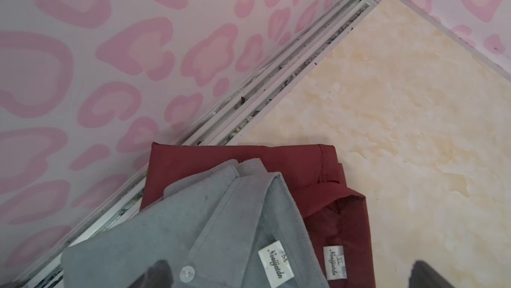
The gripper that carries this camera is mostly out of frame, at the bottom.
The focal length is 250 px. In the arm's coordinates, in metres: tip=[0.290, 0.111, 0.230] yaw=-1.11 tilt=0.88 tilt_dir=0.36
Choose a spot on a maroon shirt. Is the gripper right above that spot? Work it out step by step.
Maroon shirt: at (343, 219)
Spot straight below the gripper: (266, 261)
Offset right in the picture ≈ 0.092 m
Offset up in the picture ≈ 0.038 m
Picture right, in the arm's axes = (cos(yaw), sin(yaw)) = (cos(-1.11), sin(-1.11)) = (0.445, -0.896)
Picture up, in the arm's axes = (-sin(yaw), cos(yaw)) = (0.896, 0.445)
Move = offset right * picture right + offset up * picture up = 0.092 * (0.445, -0.896) + 0.038 * (0.896, 0.445) = (0.075, -0.066) m
Goal = tip + move = (0.290, 0.111) + (0.075, -0.066) = (0.365, 0.045) m
Length of the move = sqrt(0.075^2 + (-0.066)^2) = 0.100 m
Lined up (within 0.02 m)? 0.100 >= 0.02, so no
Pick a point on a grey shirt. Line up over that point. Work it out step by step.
Grey shirt: at (211, 242)
Spot straight below the gripper: (266, 261)
Offset right in the picture ≈ -0.049 m
Offset up in the picture ≈ 0.016 m
Picture right, in the arm's axes = (cos(yaw), sin(yaw)) = (cos(-1.11), sin(-1.11)) = (0.445, -0.896)
Picture up, in the arm's axes = (-sin(yaw), cos(yaw)) = (0.896, 0.445)
Move = offset right * picture right + offset up * picture up = -0.049 * (0.445, -0.896) + 0.016 * (0.896, 0.445) = (-0.007, 0.051) m
Goal = tip + move = (0.290, 0.111) + (-0.007, 0.051) = (0.283, 0.162) m
Length of the move = sqrt((-0.007)^2 + 0.051^2) = 0.051 m
Lined up before moving (within 0.02 m)? 0.051 >= 0.02, so no
